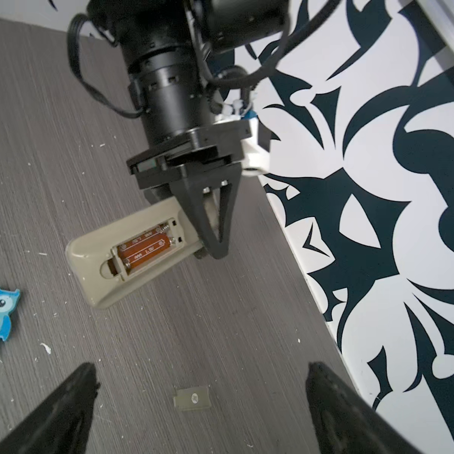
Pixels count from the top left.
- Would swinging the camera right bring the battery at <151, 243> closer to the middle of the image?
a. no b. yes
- a
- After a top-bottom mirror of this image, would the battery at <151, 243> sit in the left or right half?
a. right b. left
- b
